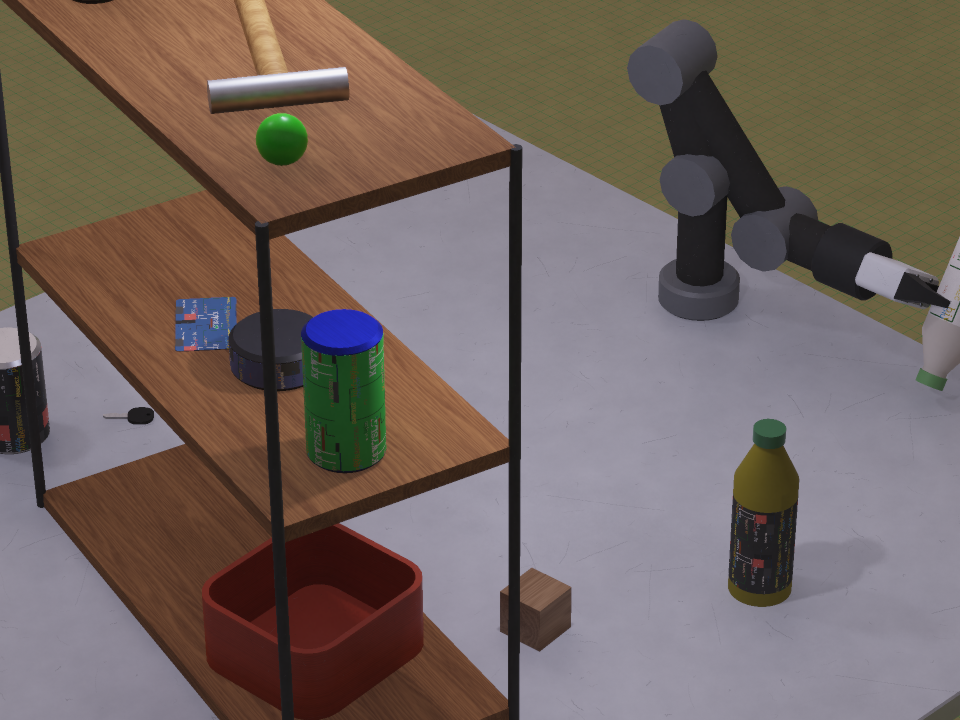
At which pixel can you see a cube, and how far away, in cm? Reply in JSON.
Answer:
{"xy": [539, 609], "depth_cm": 254.7}

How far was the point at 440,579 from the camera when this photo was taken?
8.731 feet

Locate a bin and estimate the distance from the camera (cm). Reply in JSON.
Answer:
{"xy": [330, 619], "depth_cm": 258.1}

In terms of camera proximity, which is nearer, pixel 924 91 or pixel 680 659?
pixel 680 659

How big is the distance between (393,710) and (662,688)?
24.6cm

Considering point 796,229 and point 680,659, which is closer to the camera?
point 680,659

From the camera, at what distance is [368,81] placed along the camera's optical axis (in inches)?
89.35

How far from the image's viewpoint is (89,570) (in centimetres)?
267.5

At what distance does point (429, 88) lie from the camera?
7.411 feet

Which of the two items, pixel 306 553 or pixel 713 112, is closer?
pixel 306 553

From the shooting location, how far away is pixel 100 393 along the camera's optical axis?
293.0cm

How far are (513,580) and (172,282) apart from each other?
0.428 metres

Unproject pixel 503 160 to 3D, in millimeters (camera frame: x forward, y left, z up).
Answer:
(2176, -18, 155)

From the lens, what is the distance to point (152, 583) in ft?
8.636

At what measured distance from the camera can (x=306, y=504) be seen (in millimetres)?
2260

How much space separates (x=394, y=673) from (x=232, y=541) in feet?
0.836

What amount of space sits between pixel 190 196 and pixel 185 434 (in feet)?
1.294

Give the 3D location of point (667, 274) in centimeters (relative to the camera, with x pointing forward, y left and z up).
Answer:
(305.8, -20.4, 9.3)

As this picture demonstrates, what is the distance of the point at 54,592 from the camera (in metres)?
2.647
